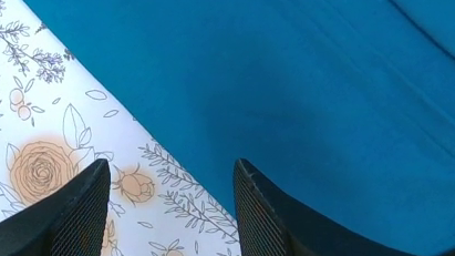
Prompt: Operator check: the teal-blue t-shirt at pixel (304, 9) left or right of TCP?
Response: Right.

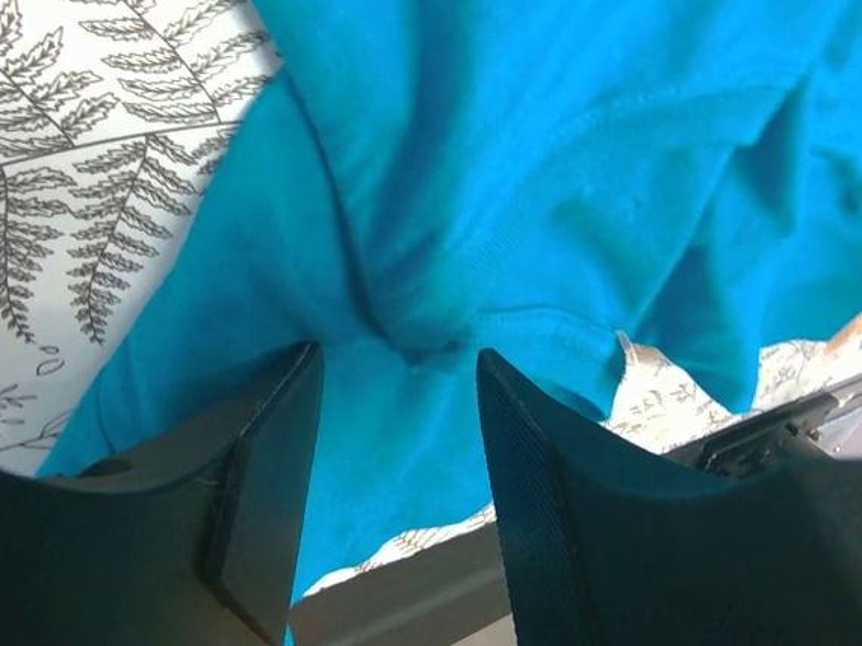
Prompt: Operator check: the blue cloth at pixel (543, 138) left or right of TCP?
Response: Right.

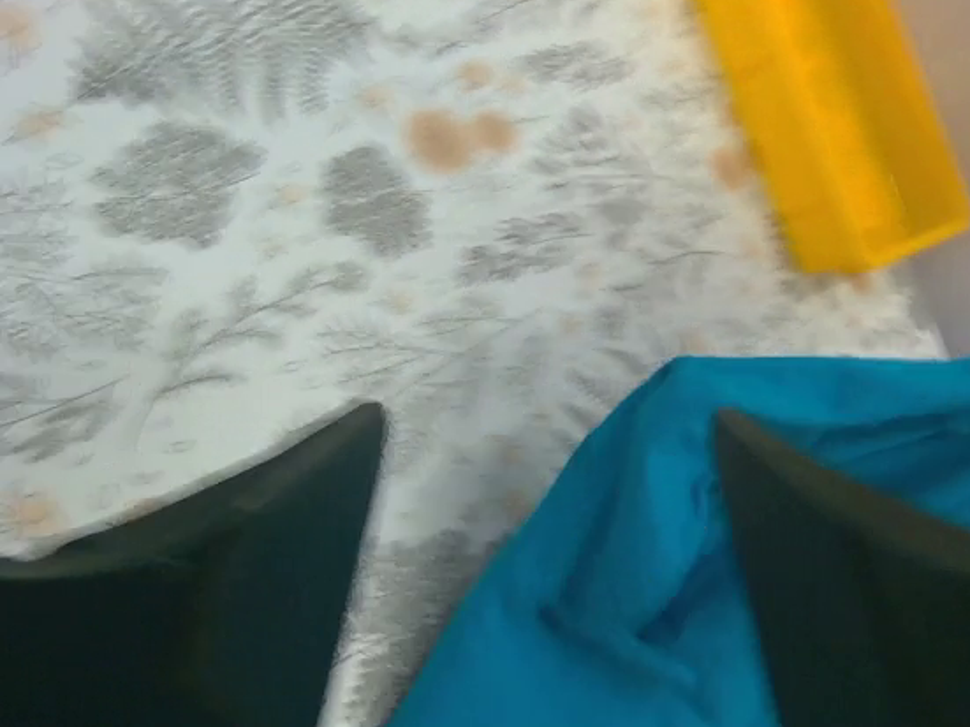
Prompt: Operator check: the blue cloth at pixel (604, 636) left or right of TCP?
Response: Right.

